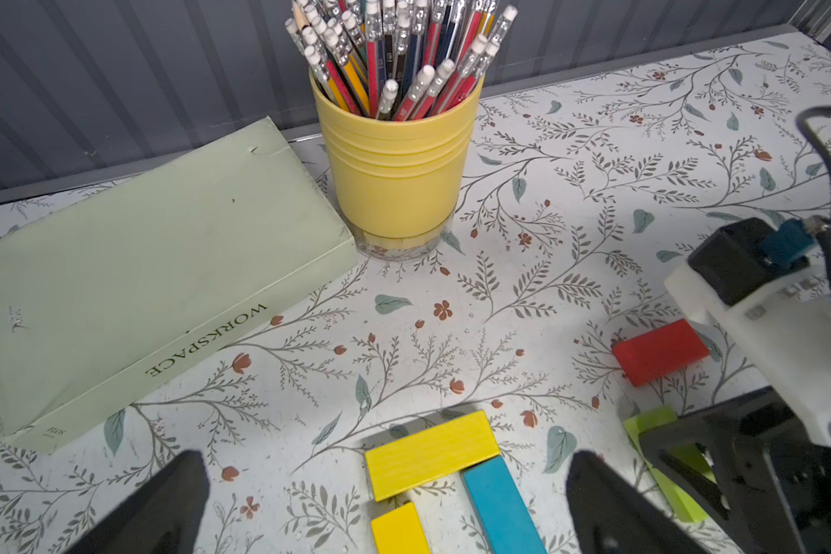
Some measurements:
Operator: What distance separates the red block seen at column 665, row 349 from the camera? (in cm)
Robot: 29.0
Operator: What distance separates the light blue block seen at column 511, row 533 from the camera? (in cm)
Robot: 23.6
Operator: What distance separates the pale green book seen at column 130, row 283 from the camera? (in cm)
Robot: 30.5
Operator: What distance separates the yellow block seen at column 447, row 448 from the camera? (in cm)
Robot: 26.2
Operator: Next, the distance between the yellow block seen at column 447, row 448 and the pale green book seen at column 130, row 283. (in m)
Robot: 0.271
